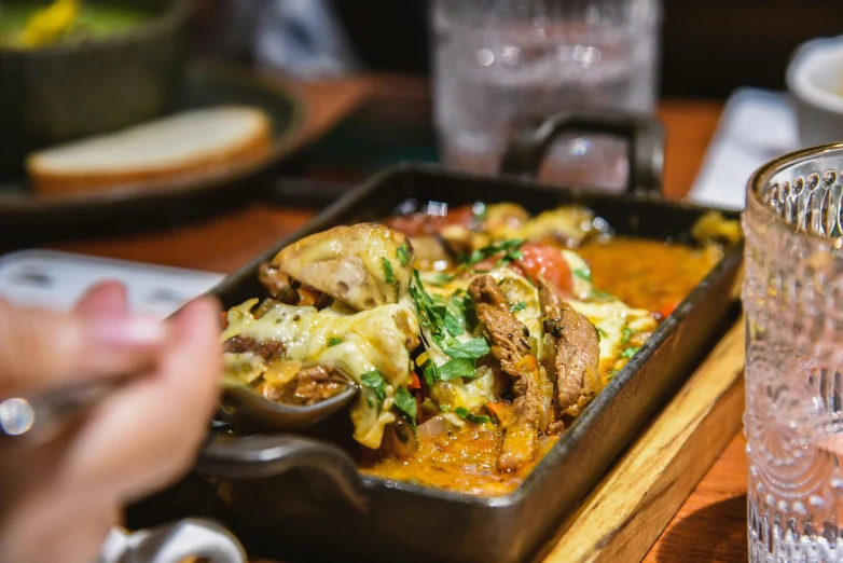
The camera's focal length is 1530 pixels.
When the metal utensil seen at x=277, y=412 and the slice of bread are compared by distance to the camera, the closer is the metal utensil.
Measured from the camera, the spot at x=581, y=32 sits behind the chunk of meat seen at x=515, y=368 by 10.2 inches.
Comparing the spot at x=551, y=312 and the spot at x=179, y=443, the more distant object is the spot at x=551, y=312.
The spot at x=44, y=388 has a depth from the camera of 13.0 inches.
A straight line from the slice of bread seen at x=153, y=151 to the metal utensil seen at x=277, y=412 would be 14.7 inches long.
